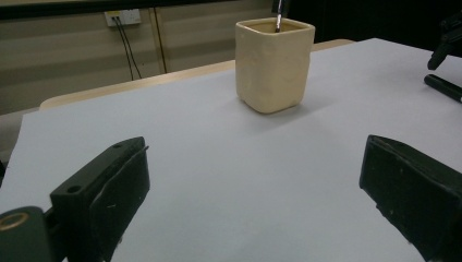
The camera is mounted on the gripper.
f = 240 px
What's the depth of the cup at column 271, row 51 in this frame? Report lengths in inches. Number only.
10.7
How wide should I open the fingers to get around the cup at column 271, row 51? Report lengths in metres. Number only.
0.097
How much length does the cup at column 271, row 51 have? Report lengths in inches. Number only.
5.4
